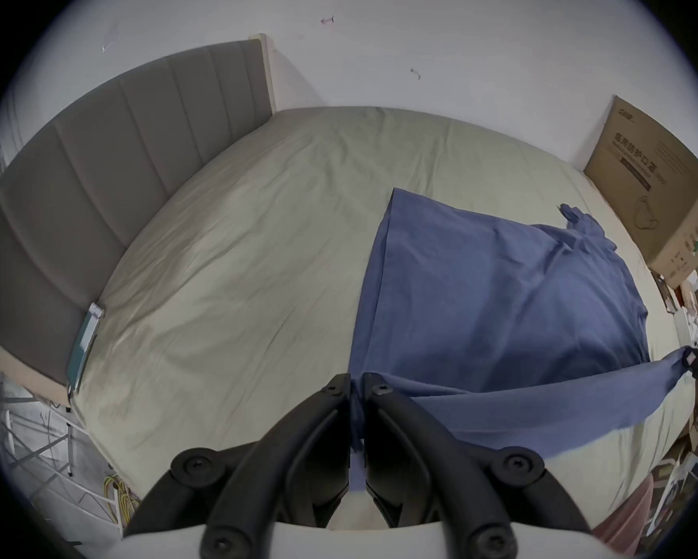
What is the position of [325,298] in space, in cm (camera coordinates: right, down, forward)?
(-2.6, 2.1, 24.0)

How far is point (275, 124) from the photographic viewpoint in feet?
2.07

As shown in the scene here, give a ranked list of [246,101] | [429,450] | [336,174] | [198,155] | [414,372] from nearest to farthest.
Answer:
[429,450]
[414,372]
[336,174]
[198,155]
[246,101]

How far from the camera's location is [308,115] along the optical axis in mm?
659

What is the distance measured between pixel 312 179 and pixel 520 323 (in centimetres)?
39.2

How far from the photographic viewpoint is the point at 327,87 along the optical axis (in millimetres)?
684

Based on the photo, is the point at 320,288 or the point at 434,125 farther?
the point at 434,125

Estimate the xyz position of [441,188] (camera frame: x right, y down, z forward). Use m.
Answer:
(0.164, -0.164, 0.359)

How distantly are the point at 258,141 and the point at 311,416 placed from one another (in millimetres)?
690

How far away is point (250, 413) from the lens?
172 millimetres

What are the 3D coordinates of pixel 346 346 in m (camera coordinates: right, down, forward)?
(-0.002, 0.064, 0.210)

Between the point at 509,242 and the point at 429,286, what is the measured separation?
0.15 m

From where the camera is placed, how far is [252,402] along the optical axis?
17.9 centimetres

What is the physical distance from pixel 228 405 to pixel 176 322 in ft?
0.43

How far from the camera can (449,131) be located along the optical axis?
56.4 centimetres

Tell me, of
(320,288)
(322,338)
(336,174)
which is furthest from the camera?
(336,174)

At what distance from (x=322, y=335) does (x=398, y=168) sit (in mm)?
349

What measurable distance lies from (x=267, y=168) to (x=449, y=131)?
55.6 cm

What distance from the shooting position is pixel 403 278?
0.813 ft

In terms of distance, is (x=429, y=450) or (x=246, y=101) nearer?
(x=429, y=450)

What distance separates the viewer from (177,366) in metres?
0.19

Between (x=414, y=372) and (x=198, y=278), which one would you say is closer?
(x=414, y=372)

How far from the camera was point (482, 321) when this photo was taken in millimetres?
214
